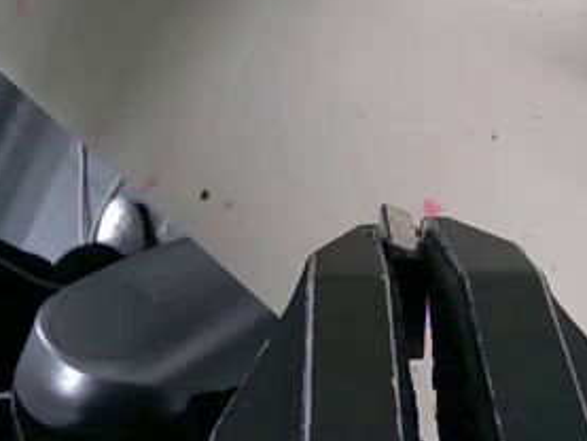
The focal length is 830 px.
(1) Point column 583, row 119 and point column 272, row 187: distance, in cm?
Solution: About 8.7 centimetres.
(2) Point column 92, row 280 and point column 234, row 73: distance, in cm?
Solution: About 24.7 centimetres.
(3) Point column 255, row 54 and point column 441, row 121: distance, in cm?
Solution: About 6.8 centimetres.
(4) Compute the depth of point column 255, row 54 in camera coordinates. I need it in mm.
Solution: About 243 millimetres.
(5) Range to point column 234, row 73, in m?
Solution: About 0.246 metres.
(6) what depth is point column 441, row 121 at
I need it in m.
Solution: About 0.200 metres.
